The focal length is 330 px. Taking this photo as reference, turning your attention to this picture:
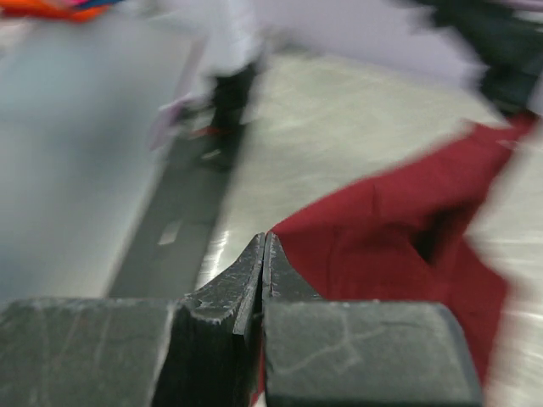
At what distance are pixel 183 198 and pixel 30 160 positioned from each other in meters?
0.26

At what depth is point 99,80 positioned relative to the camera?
24.93 inches

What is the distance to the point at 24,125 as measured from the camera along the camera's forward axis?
571 mm

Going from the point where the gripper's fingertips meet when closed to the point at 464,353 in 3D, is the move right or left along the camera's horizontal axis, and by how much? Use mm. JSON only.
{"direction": "right", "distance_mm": 23}

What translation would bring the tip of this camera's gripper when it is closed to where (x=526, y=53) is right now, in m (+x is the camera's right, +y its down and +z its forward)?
(0.262, -0.171, 0.191)

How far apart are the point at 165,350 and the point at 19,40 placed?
0.89m

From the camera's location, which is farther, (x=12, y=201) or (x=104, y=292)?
(x=12, y=201)

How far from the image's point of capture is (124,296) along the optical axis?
0.45 meters

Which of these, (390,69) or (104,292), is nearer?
(104,292)

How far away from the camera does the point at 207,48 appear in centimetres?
45.4

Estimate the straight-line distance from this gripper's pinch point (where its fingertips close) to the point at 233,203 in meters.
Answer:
0.39

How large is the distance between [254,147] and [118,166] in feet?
0.75

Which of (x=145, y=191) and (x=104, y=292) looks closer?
(x=104, y=292)

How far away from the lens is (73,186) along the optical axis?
20.57 inches

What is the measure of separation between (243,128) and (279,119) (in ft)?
0.25

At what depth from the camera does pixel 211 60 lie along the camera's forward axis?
46.7 cm

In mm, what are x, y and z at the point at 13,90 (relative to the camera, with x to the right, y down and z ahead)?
(-486, -205, 607)

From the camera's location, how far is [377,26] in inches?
27.20

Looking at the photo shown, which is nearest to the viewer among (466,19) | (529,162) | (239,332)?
(239,332)

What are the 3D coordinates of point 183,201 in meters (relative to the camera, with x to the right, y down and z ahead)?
(-0.148, -0.001, 0.523)

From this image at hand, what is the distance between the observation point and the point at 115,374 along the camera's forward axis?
30 mm

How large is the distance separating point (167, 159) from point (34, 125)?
0.24 m

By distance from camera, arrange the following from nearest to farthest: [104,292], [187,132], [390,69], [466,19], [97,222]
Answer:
1. [466,19]
2. [104,292]
3. [97,222]
4. [187,132]
5. [390,69]

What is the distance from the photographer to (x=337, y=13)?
690 mm

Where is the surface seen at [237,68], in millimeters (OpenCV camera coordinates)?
(-57, -187, 464)

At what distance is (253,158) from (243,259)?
18.84 inches

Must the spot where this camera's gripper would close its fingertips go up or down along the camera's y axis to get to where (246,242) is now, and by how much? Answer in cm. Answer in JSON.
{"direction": "down", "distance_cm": 4.4}
